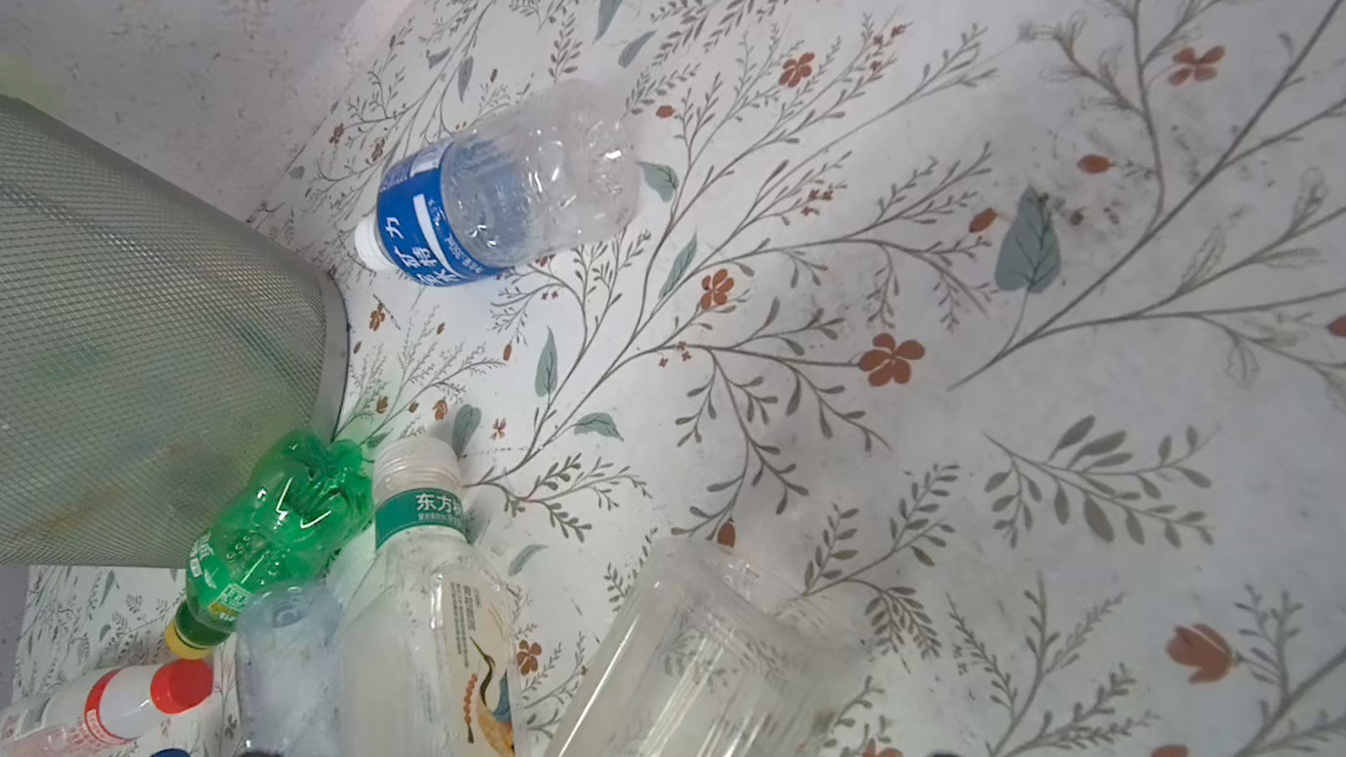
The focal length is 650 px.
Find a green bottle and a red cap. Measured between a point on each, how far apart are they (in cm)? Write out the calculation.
Green bottle: pixel (300, 510), depth ≈ 34.4 cm
Red cap: pixel (183, 681), depth ≈ 42.1 cm
Gap in the image plane ≈ 15.8 cm
Depth gap = 42.1 − 34.4 = 7.7 cm
Total distance = √(gap in the image plane² + depth gap²) = √(15.8² + 7.7²) = 17.6 cm
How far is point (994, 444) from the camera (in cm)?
19.4
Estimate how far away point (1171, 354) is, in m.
0.17
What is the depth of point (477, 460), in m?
0.33
